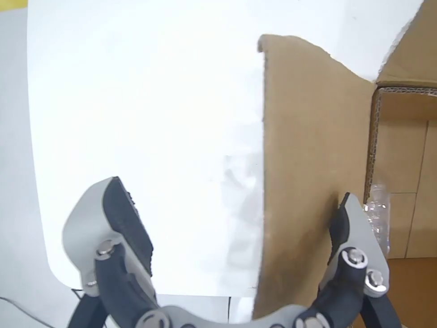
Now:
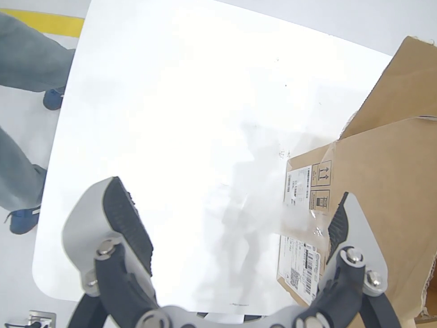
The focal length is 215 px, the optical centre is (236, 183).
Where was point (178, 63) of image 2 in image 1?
[144, 0]
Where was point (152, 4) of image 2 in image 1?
out of view
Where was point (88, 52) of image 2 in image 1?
[40, 16]
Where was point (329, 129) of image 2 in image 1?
[369, 57]
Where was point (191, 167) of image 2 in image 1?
[182, 139]
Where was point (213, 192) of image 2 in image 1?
[214, 167]
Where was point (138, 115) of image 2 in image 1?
[109, 83]
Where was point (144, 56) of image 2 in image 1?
[101, 2]
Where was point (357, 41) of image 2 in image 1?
out of view
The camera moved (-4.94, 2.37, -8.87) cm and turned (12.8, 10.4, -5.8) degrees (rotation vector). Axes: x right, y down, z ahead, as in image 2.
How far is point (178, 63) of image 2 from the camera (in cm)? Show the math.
In image 1: (144, 0)
Lens distortion: too large to triangulate
Depth ≈ 39.5 cm
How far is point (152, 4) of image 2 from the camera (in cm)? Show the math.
In image 1: out of view, so can't triangulate
Depth ≈ 38.9 cm
